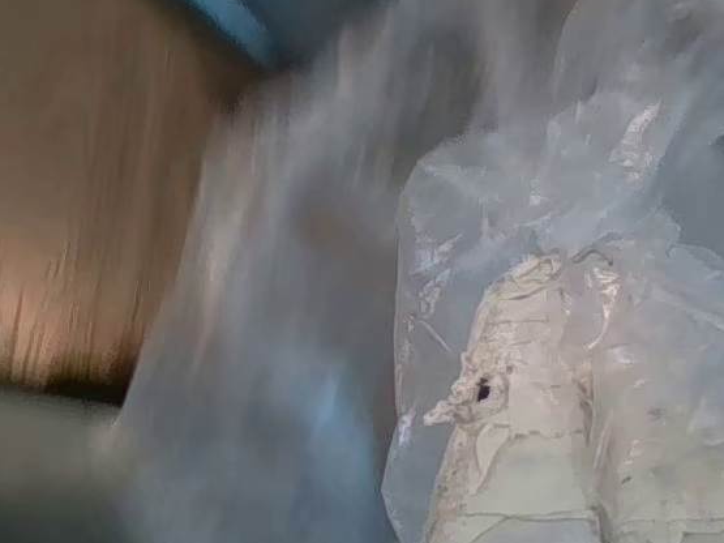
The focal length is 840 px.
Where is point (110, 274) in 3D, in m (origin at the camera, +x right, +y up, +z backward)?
(-0.200, -0.005, -0.725)

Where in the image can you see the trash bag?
(654, 176)

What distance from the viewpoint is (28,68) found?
0.77 m

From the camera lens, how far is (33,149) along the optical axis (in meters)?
0.75

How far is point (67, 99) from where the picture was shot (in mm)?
754

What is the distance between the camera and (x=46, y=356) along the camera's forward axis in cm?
72.9

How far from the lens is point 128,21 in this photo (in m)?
0.75

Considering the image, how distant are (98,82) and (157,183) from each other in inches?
3.94

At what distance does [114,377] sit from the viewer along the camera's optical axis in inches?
27.92

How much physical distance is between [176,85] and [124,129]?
0.06 meters

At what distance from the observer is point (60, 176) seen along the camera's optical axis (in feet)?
2.45

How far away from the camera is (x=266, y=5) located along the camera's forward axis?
0.46 m

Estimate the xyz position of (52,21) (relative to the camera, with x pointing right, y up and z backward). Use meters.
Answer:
(-0.252, 0.206, -0.767)
